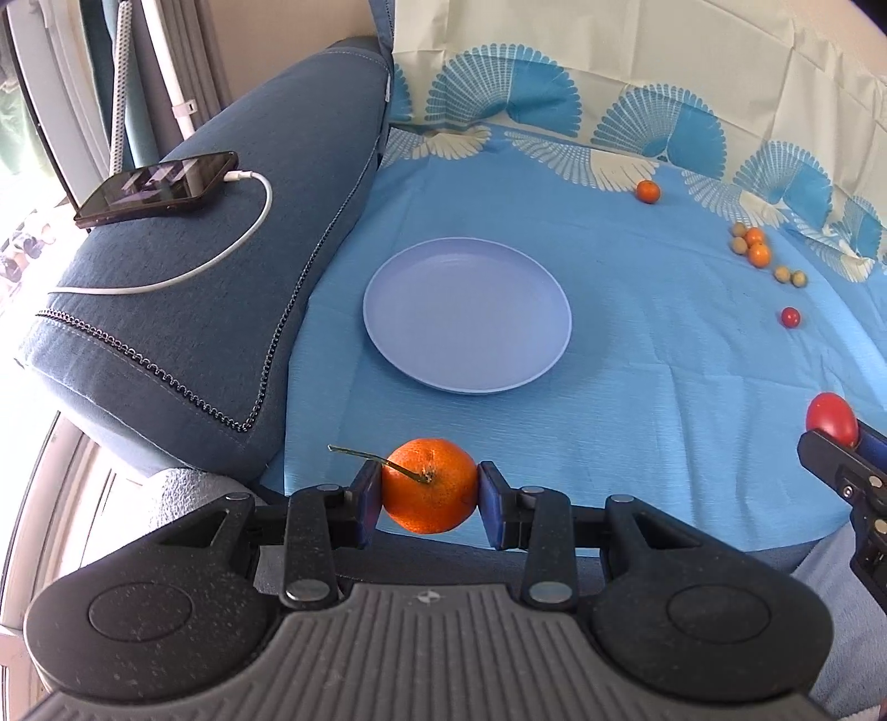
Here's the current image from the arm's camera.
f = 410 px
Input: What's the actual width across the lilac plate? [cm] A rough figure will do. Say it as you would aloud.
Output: twenty centimetres
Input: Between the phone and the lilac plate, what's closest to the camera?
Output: the phone
